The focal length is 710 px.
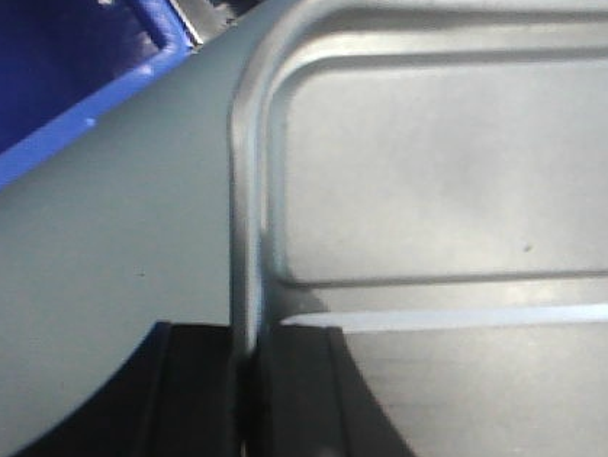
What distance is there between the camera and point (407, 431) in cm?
15.2

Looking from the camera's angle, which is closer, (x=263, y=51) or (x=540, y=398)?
(x=263, y=51)

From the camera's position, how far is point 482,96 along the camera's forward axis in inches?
5.36

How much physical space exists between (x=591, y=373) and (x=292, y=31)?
0.091 m

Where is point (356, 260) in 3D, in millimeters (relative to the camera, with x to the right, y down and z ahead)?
(10, 6, 138)

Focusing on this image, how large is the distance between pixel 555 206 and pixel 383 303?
0.037 m

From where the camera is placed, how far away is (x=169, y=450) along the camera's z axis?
7.8 centimetres

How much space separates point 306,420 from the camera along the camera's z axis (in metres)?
0.085

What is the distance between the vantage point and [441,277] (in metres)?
0.142

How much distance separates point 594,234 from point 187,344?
8.6 cm

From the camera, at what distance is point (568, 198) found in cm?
14.3

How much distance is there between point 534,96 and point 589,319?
45 mm

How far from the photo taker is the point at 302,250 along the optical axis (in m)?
0.136

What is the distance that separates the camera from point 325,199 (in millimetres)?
135

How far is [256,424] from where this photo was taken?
0.299 feet

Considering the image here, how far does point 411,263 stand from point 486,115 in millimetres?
31

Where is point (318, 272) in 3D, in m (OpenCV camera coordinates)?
(0.003, 0.008, 0.137)

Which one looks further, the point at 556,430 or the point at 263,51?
the point at 556,430

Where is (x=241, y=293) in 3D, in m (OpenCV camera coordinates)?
(-0.010, 0.010, 0.111)

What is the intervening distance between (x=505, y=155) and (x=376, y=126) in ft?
0.083
